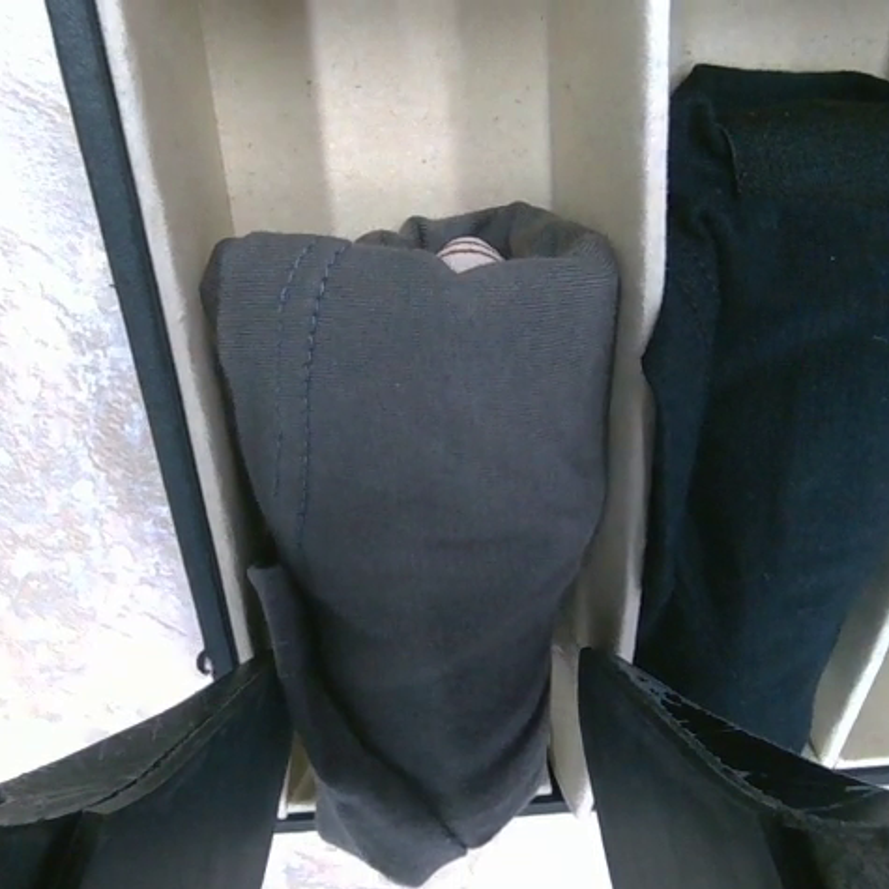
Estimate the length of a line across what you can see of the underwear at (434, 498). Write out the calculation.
Real size ≈ 11.2 cm
Edge pixels: (403, 225), (475, 848)
Size in the image = √((475 - 403)² + (848 - 225)²) = 627 px
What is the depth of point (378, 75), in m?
0.14
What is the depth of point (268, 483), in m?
0.11
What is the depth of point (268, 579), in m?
0.12
